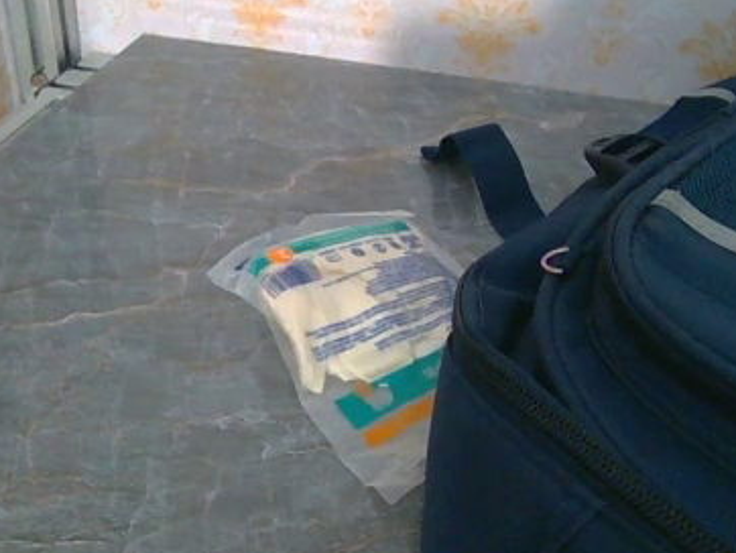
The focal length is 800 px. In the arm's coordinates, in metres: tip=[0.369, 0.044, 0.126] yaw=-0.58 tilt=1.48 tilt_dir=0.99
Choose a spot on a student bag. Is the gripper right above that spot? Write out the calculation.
Student bag: at (708, 373)
Spot straight below the gripper: below the image
Offset right in the image ≈ 0.085 m
Offset up in the image ≈ 0.074 m
Image right, in the arm's axes = (cos(yaw), sin(yaw)) = (cos(-0.58), sin(-0.58)) = (0.836, -0.548)
Image up, in the arm's axes = (-sin(yaw), cos(yaw)) = (0.548, 0.836)
Move = offset right × image right + offset up × image up = 0.085 × (0.836, -0.548) + 0.074 × (0.548, 0.836) = (0.112, 0.015) m
New position = tip + move = (0.369, 0.044) + (0.112, 0.015) = (0.481, 0.059) m
Distance to move = √(0.112² + 0.015²) = 0.113 m
Lined up (within 0.02 m)? 0.113 ≥ 0.02, so no
